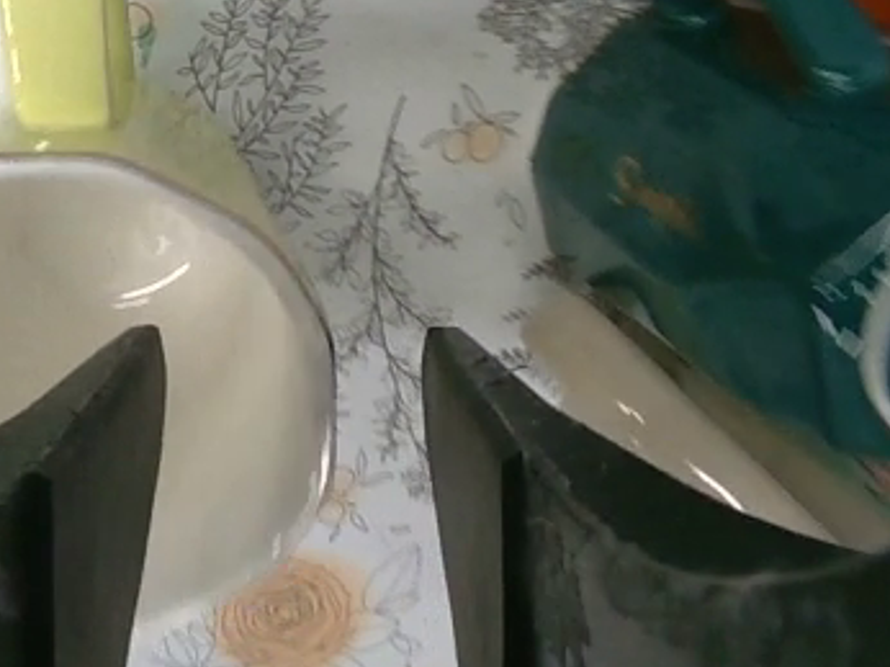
From the camera's view, which way should the gripper move to reach the cream mug near (91, 212): right or left?
=> left
If grasping right here misses the cream mug near (91, 212), should the retry be further to the right or left in the camera view?
=> left
